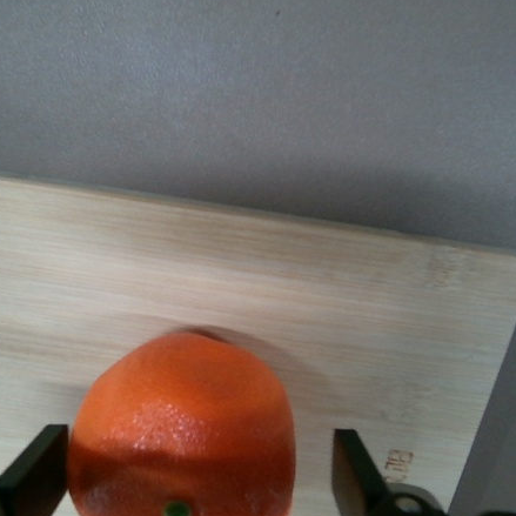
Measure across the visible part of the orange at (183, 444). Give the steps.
Real span ~ 6.8 cm
Endpoints: (69, 444), (294, 444)
Apparent span = 294 - 69 = 225 px
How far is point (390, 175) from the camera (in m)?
0.165
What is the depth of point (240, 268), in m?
0.163
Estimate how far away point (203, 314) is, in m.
0.169
